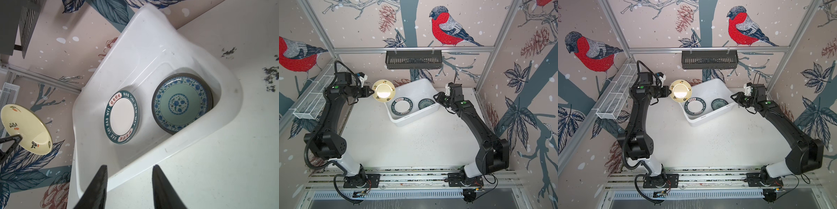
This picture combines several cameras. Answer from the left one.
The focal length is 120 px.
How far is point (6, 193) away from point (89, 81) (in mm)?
628

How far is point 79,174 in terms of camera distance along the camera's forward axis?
0.35m

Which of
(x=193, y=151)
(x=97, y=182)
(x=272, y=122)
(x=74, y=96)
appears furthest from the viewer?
(x=74, y=96)

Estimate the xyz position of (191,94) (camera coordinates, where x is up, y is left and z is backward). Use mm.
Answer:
(24, -129, -320)

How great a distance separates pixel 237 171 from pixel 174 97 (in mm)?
190

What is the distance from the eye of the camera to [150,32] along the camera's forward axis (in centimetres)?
34.5

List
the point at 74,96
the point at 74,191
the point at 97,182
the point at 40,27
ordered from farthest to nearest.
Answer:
1. the point at 74,96
2. the point at 74,191
3. the point at 40,27
4. the point at 97,182

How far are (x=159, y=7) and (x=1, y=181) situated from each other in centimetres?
91.0

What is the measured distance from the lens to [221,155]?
27.3cm

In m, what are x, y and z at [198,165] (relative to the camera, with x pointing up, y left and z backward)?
(-0.129, -0.134, -0.294)

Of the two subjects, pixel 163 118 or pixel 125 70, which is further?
pixel 125 70

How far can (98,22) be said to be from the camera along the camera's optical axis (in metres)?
0.39

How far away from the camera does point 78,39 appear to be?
1.475 ft

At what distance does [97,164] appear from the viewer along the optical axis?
0.41m

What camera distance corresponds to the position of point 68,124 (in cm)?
75.7

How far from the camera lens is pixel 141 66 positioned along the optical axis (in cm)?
43.2

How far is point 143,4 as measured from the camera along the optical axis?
348 millimetres

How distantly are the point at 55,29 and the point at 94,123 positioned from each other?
35.5 centimetres

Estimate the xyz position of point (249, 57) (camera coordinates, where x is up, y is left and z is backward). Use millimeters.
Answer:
(94, -230, -274)

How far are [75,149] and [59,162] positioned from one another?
44.5cm

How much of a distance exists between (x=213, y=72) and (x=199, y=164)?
0.21 meters

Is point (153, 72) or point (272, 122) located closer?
point (272, 122)

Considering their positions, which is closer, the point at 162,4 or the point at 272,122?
the point at 272,122
